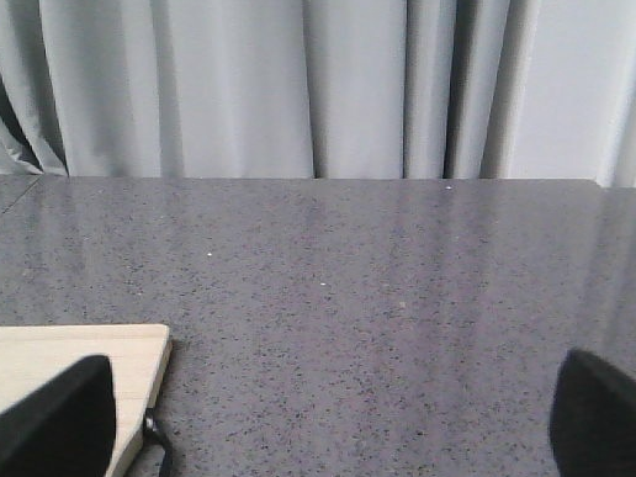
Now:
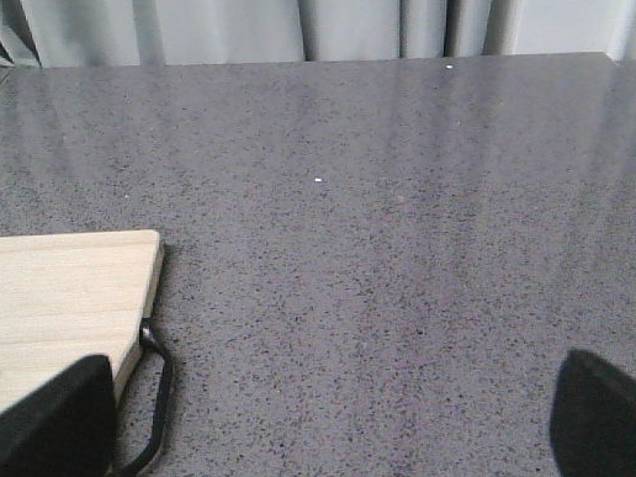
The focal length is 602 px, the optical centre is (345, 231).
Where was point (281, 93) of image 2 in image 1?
[291, 205]
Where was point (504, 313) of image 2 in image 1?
[503, 417]
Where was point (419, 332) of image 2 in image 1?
[419, 433]
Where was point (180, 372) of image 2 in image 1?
[180, 464]
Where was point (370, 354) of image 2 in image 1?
[369, 453]
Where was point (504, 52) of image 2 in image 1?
[500, 176]
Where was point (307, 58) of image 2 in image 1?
[316, 175]
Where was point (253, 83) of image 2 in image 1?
[265, 195]
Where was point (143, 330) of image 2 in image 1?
[146, 420]
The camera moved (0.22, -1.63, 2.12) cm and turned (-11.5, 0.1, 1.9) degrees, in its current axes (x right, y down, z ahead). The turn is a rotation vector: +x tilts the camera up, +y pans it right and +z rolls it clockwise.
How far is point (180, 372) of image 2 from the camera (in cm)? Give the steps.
In image 1: (180, 464)
Lens distortion: small
Without the rotation = (180, 464) rotated by (11.5, -0.1, -1.9) degrees = (193, 338)
Shift in y = 338 − 372 = -34 px
Pixels from centre = 338 − 231 = 107 px
Depth = (focal length × move down − pixels from centre × move ahead) / shift = (602 × (-1.63) − 107 × 2.12) / (-34) = (-981.26 − 226.84) / (-34) = -1208.1 / (-34) = 35.5 cm
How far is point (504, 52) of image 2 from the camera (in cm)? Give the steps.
In image 1: (500, 176)
Lens distortion: small
Without the rotation = (500, 176) rotated by (11.5, -0.1, -1.9) degrees = (501, 45)
Shift in y = 45 − 52 = -7 px, too small to triangulate
Depth by eye ≈ 72.5 cm
